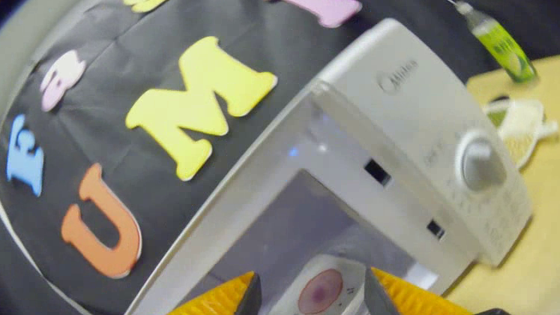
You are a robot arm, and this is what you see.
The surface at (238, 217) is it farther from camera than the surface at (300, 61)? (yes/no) No
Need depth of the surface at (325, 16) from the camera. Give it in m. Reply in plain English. Approximately 0.585 meters.
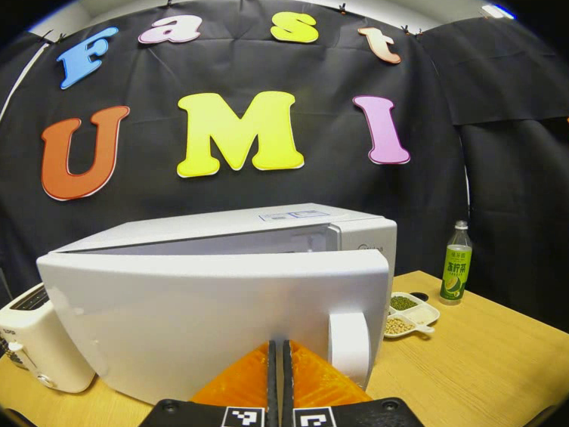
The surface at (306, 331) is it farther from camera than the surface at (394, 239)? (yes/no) No
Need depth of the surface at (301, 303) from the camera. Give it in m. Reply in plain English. Approximately 0.125 meters.
